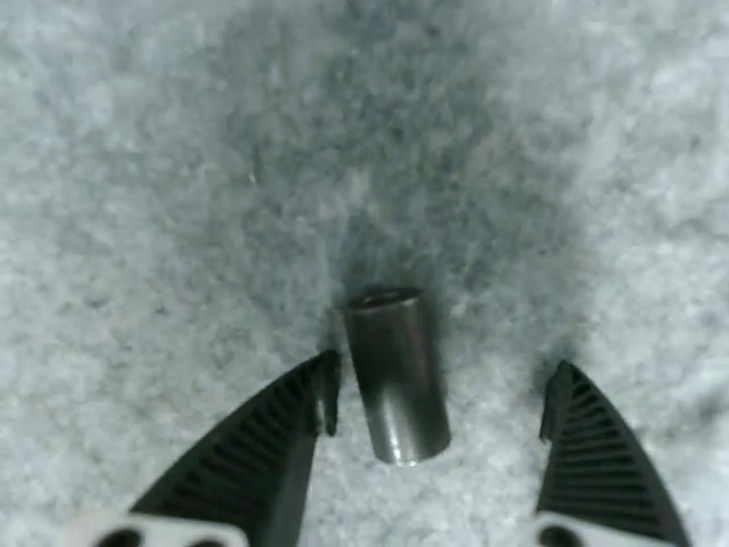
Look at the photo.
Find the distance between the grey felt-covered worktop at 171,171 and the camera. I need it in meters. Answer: 0.110 m
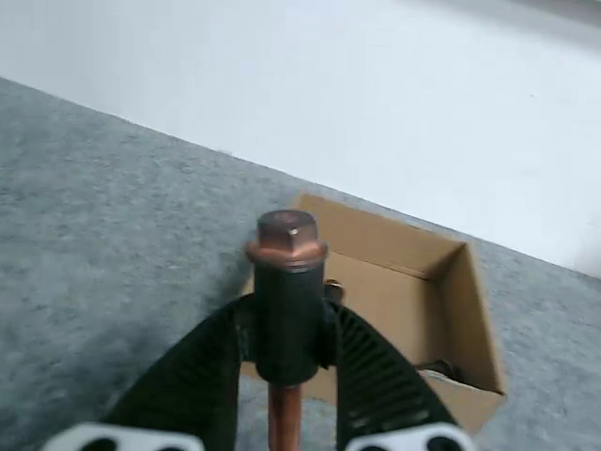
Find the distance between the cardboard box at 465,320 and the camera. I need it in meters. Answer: 0.305 m
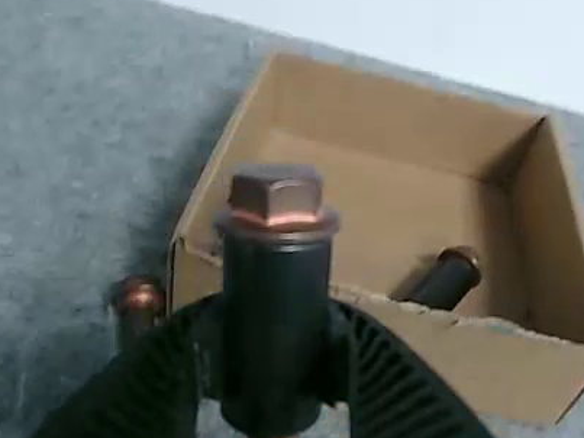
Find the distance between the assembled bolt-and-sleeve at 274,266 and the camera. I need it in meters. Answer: 0.109 m
